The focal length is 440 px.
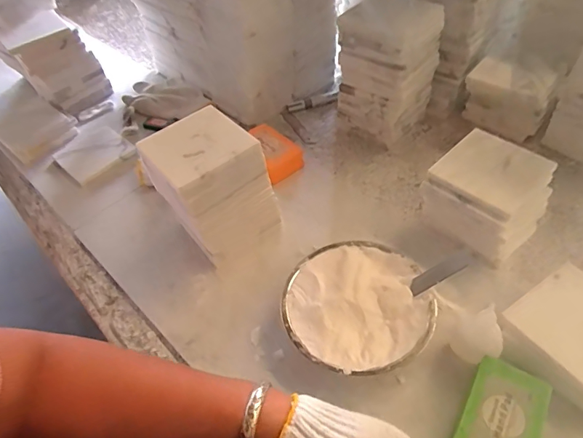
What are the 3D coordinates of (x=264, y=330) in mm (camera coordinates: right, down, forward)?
(-29, 120, 476)

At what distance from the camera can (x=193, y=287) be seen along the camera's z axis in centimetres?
52.5

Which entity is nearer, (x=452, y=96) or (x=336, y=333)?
(x=336, y=333)

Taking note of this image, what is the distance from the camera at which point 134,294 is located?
0.54 meters

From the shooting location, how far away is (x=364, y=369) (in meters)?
0.40

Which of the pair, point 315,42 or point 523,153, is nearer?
point 523,153

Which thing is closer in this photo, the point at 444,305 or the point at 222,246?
the point at 444,305

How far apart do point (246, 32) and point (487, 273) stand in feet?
1.51

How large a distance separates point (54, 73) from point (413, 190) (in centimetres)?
63.6

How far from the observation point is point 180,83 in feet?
2.67

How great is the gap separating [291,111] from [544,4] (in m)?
0.40

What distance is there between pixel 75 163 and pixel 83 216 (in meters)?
0.11

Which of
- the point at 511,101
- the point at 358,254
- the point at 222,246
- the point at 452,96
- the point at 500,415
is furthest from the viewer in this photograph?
the point at 452,96

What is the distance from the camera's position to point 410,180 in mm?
619

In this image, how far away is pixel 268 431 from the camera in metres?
0.31

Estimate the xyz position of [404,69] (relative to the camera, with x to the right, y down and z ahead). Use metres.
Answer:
(0.147, -0.194, 0.574)

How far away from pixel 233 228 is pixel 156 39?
507 millimetres

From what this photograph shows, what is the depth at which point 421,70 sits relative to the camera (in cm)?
61.9

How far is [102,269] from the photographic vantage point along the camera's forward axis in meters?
0.58

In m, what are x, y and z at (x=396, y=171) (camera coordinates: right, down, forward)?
(0.151, -0.068, 0.634)

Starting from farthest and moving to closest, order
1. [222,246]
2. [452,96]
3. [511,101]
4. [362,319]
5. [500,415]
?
[452,96] > [511,101] > [222,246] > [362,319] > [500,415]

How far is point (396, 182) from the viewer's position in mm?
622

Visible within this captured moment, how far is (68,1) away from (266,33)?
85.4 centimetres
